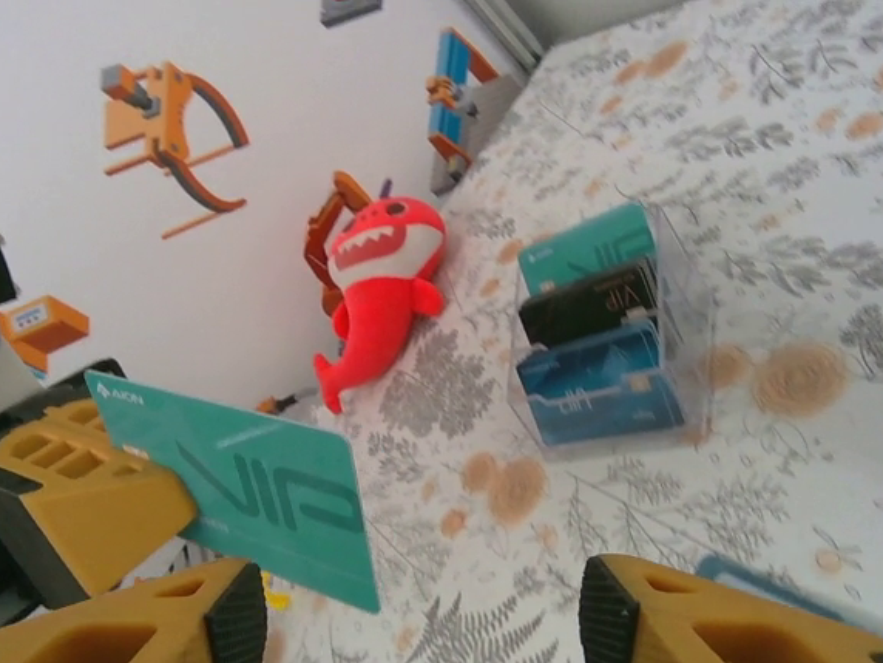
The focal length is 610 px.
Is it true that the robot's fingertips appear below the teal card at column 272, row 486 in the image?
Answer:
yes
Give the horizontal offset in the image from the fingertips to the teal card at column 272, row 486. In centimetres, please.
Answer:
3.5 cm to the left
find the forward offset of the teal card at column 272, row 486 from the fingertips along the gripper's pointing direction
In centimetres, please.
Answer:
4.7 cm
